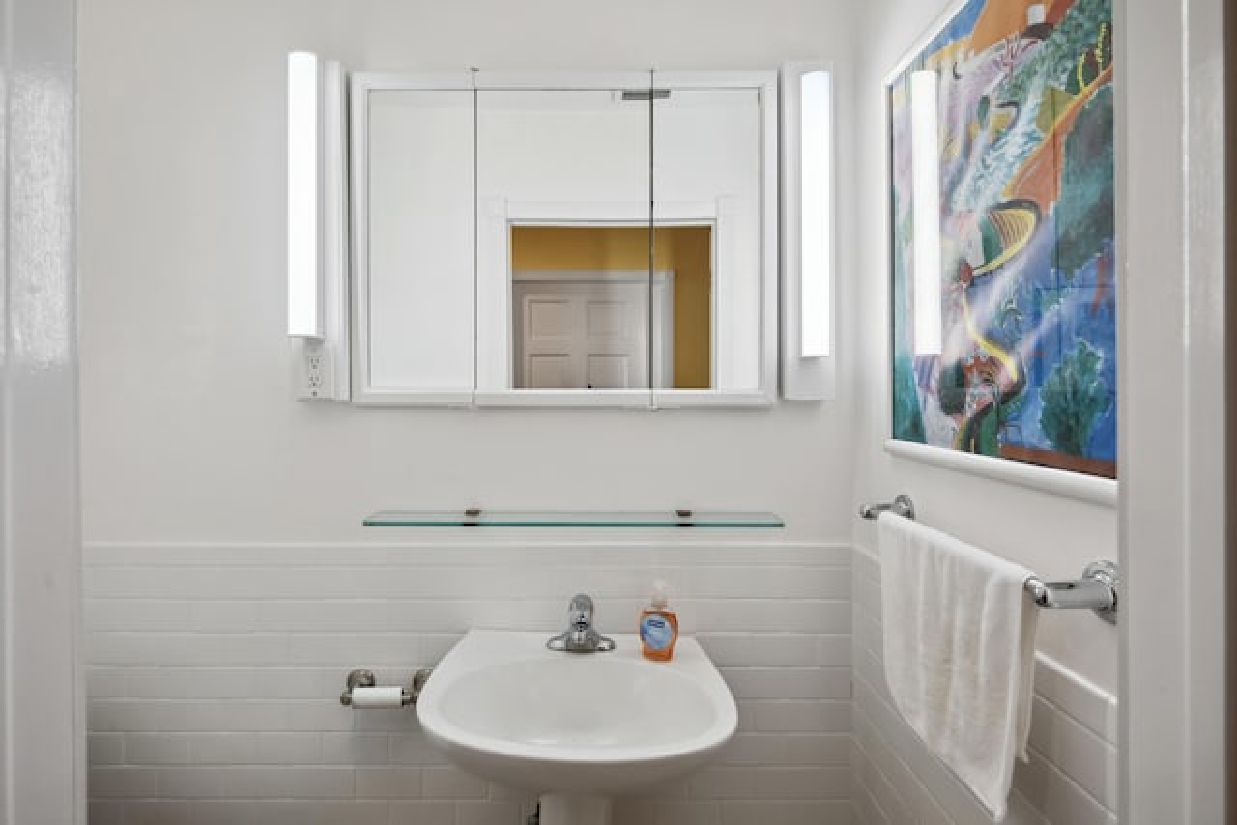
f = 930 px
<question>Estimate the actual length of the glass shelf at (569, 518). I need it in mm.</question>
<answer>I'd put the glass shelf at (569, 518) at 753 mm.</answer>
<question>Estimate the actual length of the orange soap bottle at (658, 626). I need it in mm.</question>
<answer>I'd put the orange soap bottle at (658, 626) at 137 mm.</answer>
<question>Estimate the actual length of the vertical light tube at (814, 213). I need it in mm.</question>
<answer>I'd put the vertical light tube at (814, 213) at 521 mm.</answer>
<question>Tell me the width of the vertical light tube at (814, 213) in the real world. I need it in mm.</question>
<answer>Best guess: 60 mm.</answer>
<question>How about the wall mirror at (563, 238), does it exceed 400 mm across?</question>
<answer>Yes.</answer>
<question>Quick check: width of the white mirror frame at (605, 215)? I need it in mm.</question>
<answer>Close to 801 mm.</answer>
